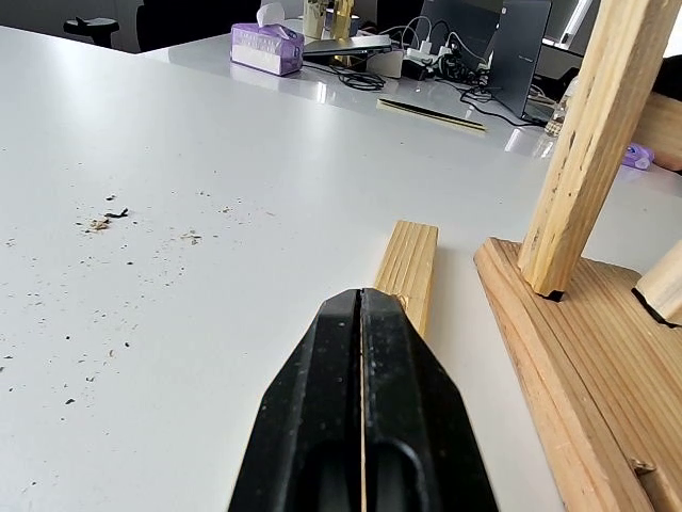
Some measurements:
> Q: distance between pixel (324,34) and pixel (567,153)?
A. 2.737 m
B. 1.795 m
C. 1.177 m
D. 0.772 m
C
> What's the length of the vector from pixel (536,277) to pixel (70,313)?
A. 0.251 m
B. 0.123 m
A
> For this image, is pixel (536,277) less than 0.3 m away from the camera?
A. Yes
B. No
A
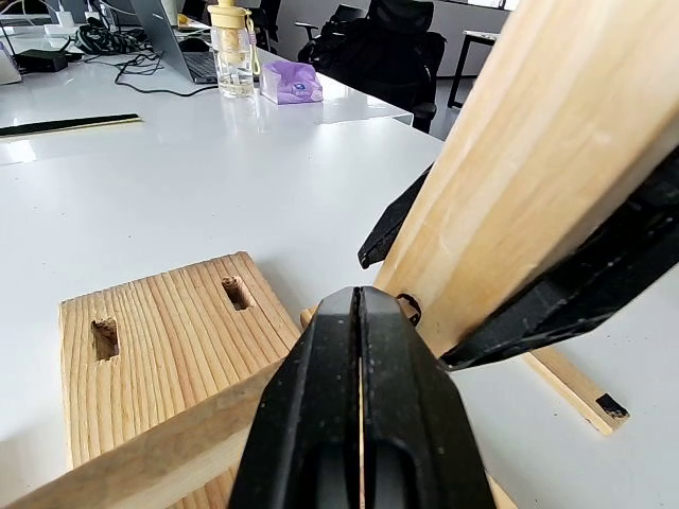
> Q: distance between pixel (324,311) and pixel (190,331)?
A. 0.168 m
B. 0.239 m
A
> What's the length of the vector from pixel (41,282) to pixel (611,305)?
A. 0.367 m
B. 0.209 m
A
> For this image, is pixel (611,305) less than 0.04 m away from the camera?
A. Yes
B. No
B
